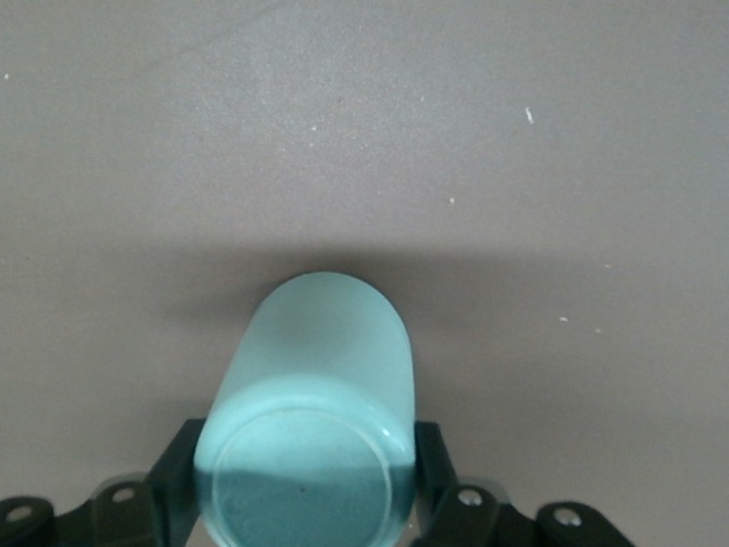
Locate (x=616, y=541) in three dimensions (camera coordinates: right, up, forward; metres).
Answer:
(0.049, -0.052, 0.101)

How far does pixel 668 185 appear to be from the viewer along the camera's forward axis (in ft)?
0.645

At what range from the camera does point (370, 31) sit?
0.187 meters

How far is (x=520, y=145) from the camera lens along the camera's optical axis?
194mm

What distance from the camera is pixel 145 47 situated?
0.187 metres

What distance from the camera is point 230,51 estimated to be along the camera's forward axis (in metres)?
0.187

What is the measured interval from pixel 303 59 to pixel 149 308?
11.4 centimetres

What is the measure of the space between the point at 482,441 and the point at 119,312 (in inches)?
6.14

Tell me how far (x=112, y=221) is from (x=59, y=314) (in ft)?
0.147

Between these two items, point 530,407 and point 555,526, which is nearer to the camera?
point 555,526

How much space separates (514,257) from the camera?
20.1 cm

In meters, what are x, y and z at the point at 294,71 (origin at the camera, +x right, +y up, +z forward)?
(-0.026, 0.075, 0.189)

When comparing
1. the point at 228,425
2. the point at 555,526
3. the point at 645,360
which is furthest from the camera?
the point at 645,360

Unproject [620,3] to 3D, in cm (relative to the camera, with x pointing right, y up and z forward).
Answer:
(9.3, 9.8, 18.6)

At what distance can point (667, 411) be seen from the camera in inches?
8.33

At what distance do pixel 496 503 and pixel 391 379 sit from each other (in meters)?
0.044

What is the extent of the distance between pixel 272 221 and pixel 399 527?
11.6 cm

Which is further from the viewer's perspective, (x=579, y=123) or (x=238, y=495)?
(x=579, y=123)

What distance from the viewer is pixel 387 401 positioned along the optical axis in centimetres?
13.4

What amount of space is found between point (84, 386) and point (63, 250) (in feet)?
0.185

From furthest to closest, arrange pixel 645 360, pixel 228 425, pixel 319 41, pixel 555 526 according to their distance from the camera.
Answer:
1. pixel 645 360
2. pixel 319 41
3. pixel 228 425
4. pixel 555 526

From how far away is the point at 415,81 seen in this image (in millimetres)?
190

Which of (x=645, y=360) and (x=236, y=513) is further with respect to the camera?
(x=645, y=360)
